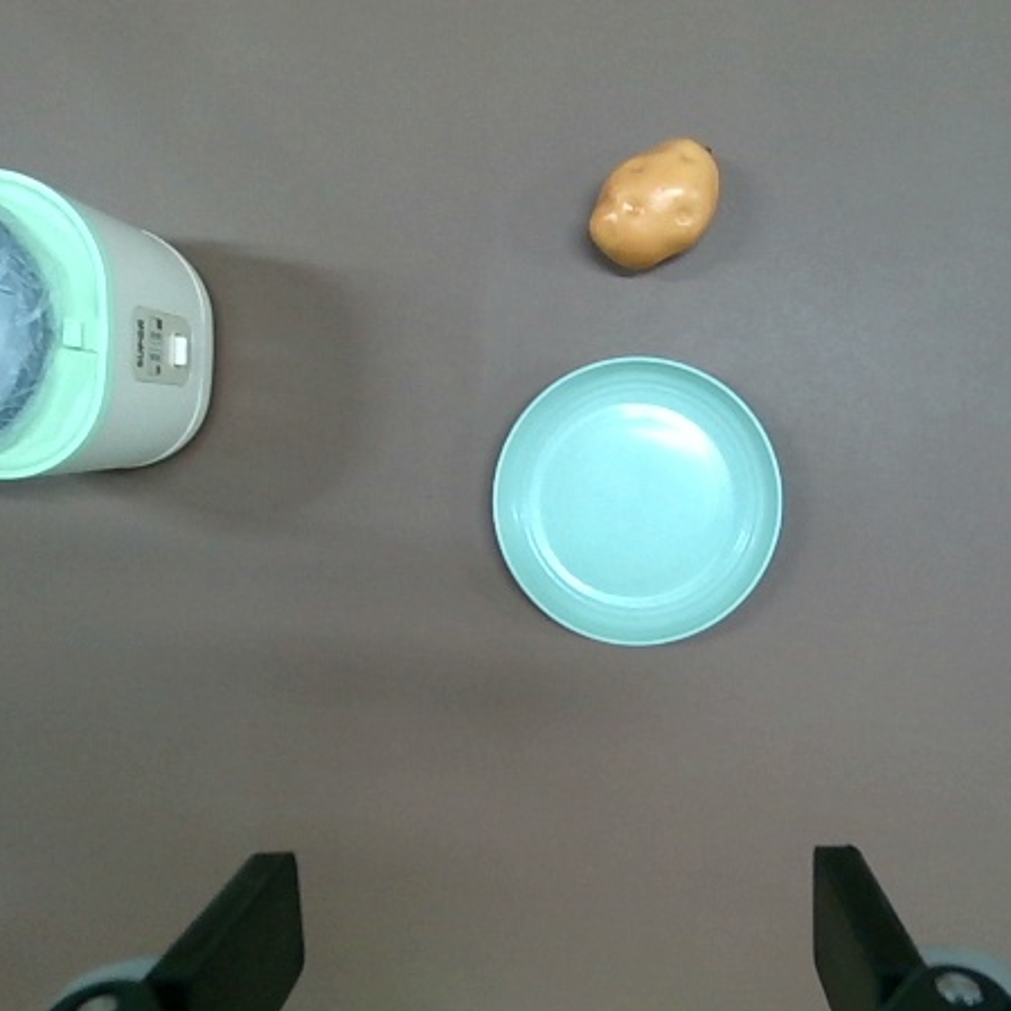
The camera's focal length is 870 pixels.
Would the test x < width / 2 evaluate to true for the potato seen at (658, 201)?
No

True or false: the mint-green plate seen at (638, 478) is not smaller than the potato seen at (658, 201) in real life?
True

